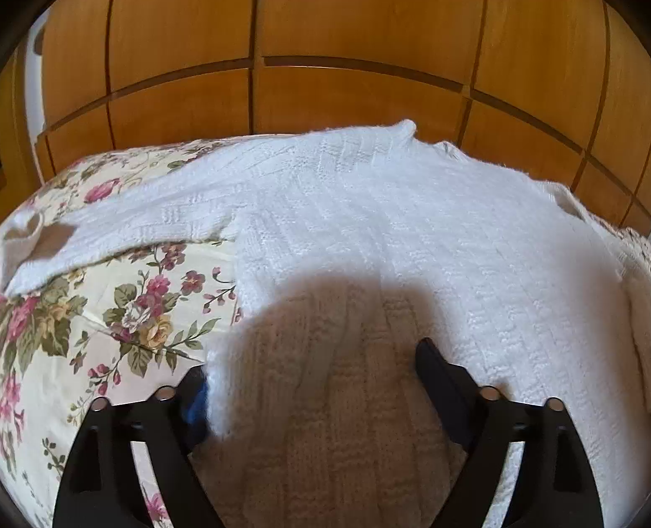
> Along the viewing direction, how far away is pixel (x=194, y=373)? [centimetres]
8.3cm
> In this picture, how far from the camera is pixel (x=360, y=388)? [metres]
0.094m
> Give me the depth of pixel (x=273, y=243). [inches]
6.1in
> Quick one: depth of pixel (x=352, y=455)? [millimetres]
72mm
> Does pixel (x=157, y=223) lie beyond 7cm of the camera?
yes
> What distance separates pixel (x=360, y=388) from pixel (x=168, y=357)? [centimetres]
9.1cm
